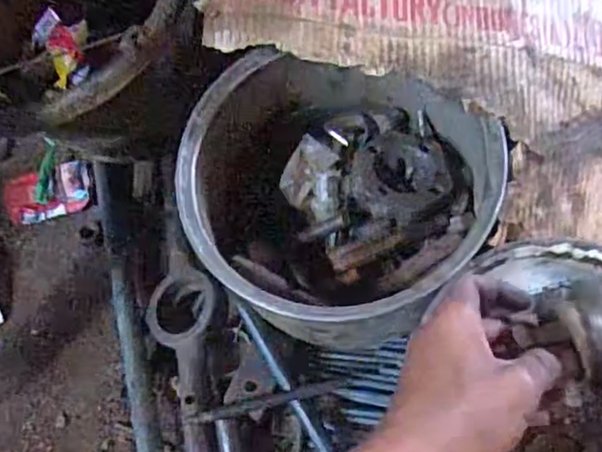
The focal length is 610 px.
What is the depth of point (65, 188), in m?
0.631
